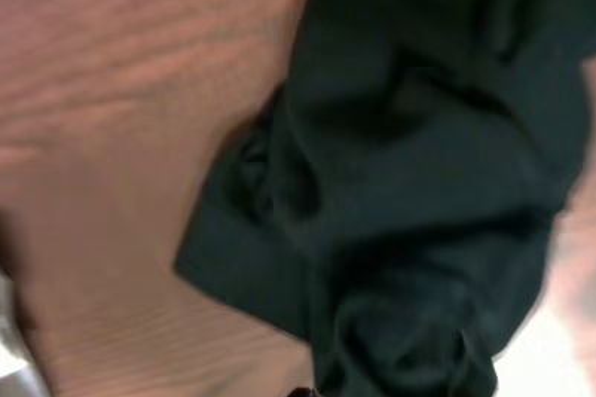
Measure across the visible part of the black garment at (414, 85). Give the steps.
Real size ≈ 17.8 cm
Edge pixels: (306, 9), (568, 193)
Apparent size = sqrt((568 - 306)^2 + (193 - 9)^2) = 320 px
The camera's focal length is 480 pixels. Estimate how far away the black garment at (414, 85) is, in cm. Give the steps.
Depth = focal length * real size / apparent size = 480 * 17.8 / 320 = 26.7 cm
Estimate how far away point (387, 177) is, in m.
0.26
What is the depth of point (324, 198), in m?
0.26
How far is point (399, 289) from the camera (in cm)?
26.5
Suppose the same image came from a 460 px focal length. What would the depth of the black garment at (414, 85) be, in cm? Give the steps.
Depth = focal length * real size / apparent size = 460 * 17.8 / 320 = 25.6 cm
